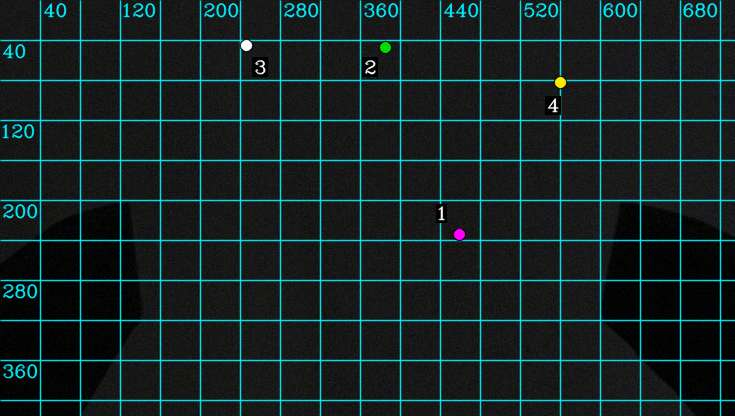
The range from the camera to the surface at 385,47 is 203 mm.
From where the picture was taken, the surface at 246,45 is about 196 mm away.
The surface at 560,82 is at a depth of 212 mm.
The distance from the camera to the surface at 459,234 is 206 mm.
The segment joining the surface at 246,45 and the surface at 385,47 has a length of 55 mm.
